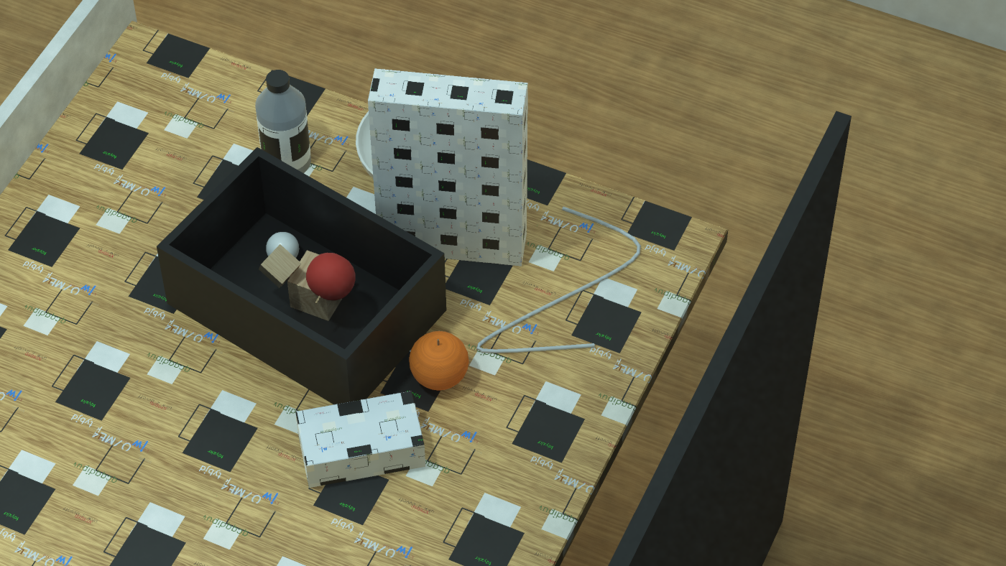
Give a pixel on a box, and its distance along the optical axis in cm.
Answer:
(361,439), 294.0 cm

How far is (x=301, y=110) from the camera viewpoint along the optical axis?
10.400ft

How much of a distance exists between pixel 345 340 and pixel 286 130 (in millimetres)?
298

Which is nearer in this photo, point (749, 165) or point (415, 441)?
point (415, 441)

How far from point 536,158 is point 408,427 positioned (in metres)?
1.256

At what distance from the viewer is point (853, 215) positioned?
405.5 centimetres

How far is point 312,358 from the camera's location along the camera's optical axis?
2.978m

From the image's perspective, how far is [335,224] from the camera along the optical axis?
3.119 m

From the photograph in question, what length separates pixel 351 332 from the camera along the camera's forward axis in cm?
309.4

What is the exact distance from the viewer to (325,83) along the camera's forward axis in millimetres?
4236

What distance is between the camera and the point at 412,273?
10.115ft

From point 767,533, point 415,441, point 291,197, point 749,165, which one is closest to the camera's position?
point 415,441

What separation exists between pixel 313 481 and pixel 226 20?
5.168ft

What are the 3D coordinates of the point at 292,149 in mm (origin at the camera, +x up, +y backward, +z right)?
(176, -3208, -278)

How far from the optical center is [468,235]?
3123 millimetres

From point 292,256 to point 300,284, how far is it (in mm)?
41

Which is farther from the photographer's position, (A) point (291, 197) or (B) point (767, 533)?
(B) point (767, 533)

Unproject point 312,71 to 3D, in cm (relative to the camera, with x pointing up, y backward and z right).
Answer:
(37.1, -425.4, -33.3)
